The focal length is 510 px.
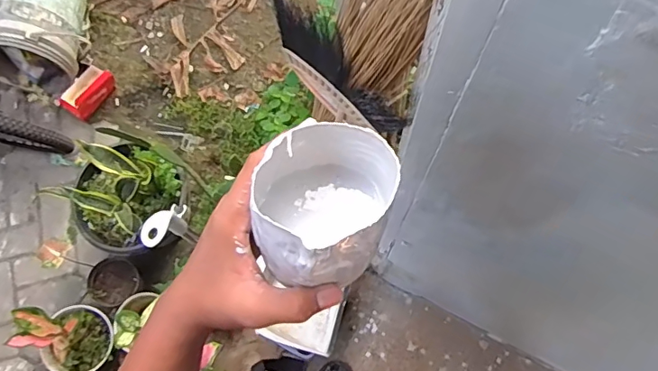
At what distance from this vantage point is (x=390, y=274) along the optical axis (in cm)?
144.0

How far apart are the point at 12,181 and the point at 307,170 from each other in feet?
5.66

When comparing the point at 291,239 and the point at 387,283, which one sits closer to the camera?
the point at 291,239

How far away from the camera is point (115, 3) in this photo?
1899 mm

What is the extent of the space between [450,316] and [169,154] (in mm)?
1081

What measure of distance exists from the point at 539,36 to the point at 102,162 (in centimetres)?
128.7

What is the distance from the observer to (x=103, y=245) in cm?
145.8

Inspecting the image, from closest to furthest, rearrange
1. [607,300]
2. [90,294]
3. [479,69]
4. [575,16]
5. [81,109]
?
[575,16]
[479,69]
[607,300]
[90,294]
[81,109]

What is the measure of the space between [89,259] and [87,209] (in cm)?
22.0

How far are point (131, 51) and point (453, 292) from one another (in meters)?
1.45

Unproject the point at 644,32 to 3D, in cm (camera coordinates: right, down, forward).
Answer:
(21.3, -10.3, 34.9)

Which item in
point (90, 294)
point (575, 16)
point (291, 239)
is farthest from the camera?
point (90, 294)

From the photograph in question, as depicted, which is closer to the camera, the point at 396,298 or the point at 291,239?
the point at 291,239

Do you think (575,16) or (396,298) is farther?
(396,298)

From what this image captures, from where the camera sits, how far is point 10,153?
1738 mm

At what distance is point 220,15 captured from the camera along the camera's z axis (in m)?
1.89

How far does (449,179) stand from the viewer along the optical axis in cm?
71.2

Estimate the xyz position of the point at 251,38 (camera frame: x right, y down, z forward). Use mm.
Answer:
(-286, -536, 1870)

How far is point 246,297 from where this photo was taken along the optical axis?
13.40 inches

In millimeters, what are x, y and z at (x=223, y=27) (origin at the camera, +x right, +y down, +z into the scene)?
(-387, -580, 1884)

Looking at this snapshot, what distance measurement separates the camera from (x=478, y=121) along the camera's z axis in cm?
54.5

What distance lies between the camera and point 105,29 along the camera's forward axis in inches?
74.06

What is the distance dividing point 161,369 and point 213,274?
0.294 feet
